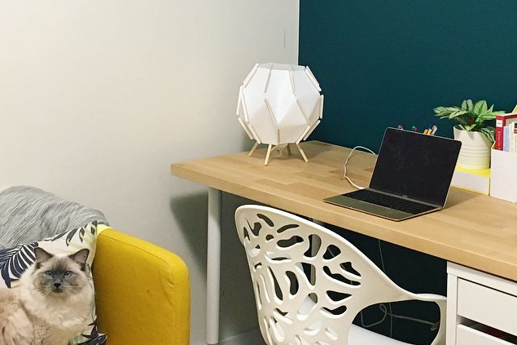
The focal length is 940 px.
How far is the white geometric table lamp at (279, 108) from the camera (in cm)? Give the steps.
Opposite edges: (267, 63), (267, 165)
Real span ~ 33.7 cm
Span in pixels = 165 - 63 = 102 px
Distance from the camera = focal length * real span / span in pixels = 940 * 33.7 / 102 = 310.6 cm
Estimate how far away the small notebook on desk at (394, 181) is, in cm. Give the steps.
Opposite edges: (325, 200), (460, 143)
Real span ~ 42.3 cm
Span in pixels = sqrt((460 - 325)**2 + (200 - 143)**2) = 147 px
Distance from the camera = focal length * real span / span in pixels = 940 * 42.3 / 147 = 270.5 cm
